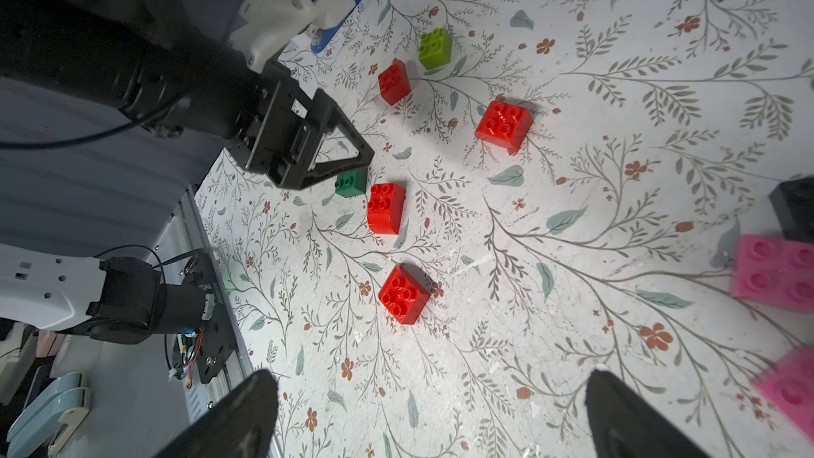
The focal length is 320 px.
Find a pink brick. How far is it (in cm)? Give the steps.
Position in the image: (780, 268)
Endpoints: (775, 306), (785, 240)
Span in the image = √((785 − 775)² + (306 − 240)²) = 67 px
Physical span ≈ 3.3 cm
Distance from the camera = focal length × physical span ÷ span in the image = 320 × 3.3 ÷ 67 = 15.8 cm
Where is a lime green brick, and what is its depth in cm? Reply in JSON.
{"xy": [435, 54], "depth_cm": 36.0}
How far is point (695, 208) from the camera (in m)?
0.208
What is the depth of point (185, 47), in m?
0.184
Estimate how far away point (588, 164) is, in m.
0.252
